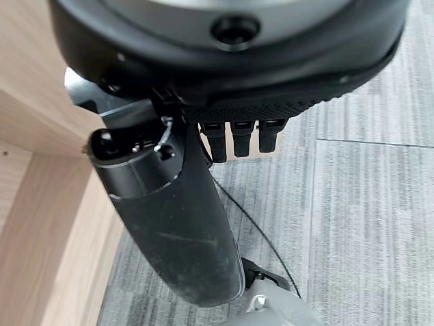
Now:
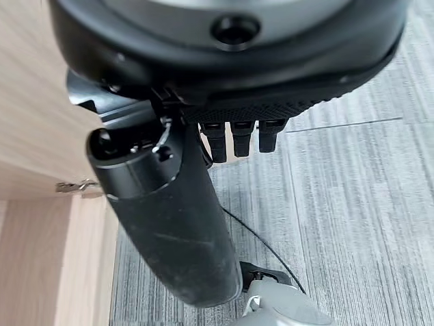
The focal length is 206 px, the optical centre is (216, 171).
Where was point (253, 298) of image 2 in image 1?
[258, 297]
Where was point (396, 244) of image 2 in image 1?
[406, 275]
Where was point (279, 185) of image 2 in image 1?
[298, 191]
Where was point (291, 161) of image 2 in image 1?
[315, 170]
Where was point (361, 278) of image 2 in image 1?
[363, 302]
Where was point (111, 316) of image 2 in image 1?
[110, 281]
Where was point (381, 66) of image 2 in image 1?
on the gripper
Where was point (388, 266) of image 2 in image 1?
[393, 296]
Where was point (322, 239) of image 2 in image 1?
[332, 254]
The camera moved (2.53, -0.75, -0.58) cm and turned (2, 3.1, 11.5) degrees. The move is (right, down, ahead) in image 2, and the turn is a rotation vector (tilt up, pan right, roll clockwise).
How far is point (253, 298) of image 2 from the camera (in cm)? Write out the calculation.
Match in image 1: (258, 297)
Lens distortion: small
With the camera's turn undone = (258, 297) rotated by (-2, -3.1, -11.5) degrees = (272, 295)
Shift in x = 272 - 253 = 19 px
Pixels from centre = 272 - 216 = 56 px
Depth = (focal length * move right - pixels from centre * move ahead) / shift = (206 * 2.53 - 56 * (-0.58)) / 19 = (521.18 - (-32.48)) / 19 = 553.66 / 19 = 29.1 cm
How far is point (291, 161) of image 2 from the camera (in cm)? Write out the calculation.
Match in image 1: (315, 170)
Lens distortion: small
With the camera's turn undone = (315, 170) rotated by (-2, -3.1, -11.5) degrees = (300, 159)
Shift in x = 300 - 291 = 9 px, too small to triangulate
Estimated depth ≈ 62.0 cm
